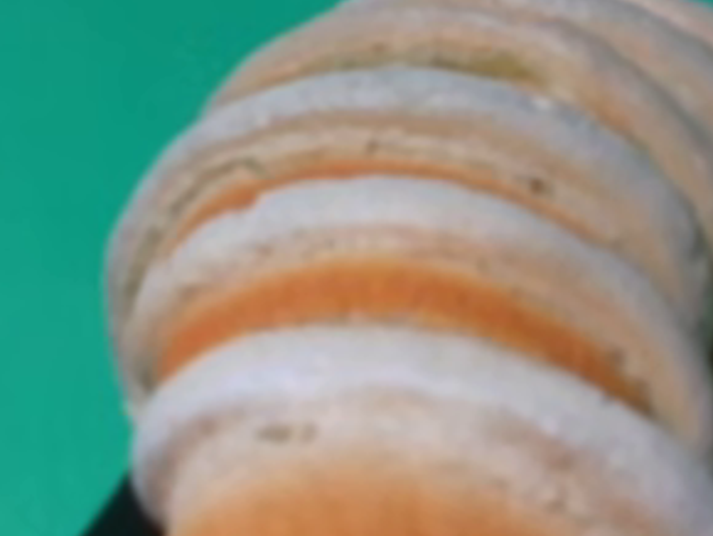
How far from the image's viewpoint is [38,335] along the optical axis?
0.306 metres

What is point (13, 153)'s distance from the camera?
13.30 inches

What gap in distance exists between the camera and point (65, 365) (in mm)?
300

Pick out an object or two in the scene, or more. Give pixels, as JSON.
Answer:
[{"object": "roll", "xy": [495, 340]}]

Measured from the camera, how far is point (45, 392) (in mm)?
297

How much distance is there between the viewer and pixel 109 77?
348mm
